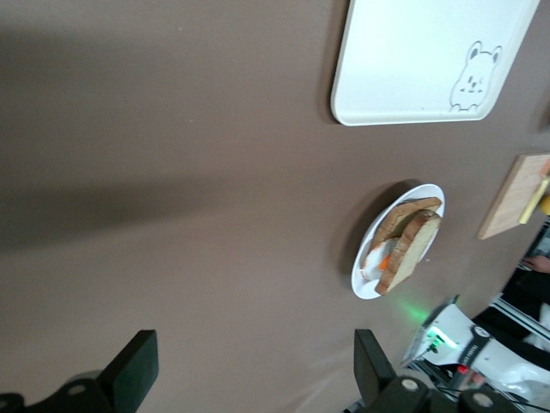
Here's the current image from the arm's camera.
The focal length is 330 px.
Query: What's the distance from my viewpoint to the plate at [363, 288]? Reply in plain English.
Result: Depth: 568 mm.
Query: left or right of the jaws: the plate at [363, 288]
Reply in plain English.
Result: Pretty sure it's right.
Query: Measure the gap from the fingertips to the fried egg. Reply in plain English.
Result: Something like 409 mm.
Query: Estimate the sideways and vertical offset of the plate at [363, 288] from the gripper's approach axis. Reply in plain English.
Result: The gripper should go 157 mm right and 106 mm down.
